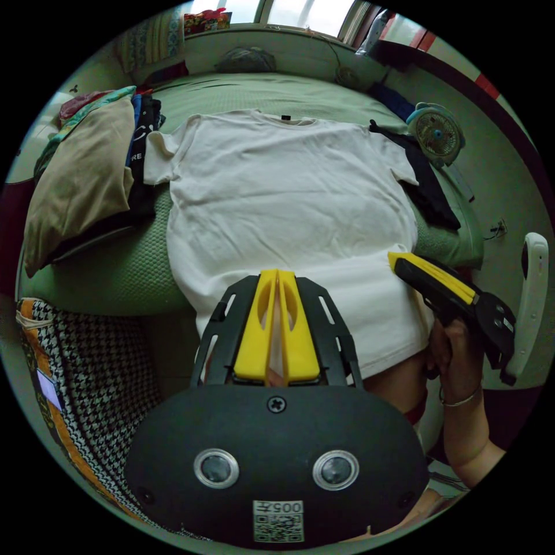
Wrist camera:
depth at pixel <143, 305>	268 mm
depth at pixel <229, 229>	276 mm
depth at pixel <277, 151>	315 mm
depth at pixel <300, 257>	287 mm
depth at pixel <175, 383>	662 mm
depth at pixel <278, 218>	287 mm
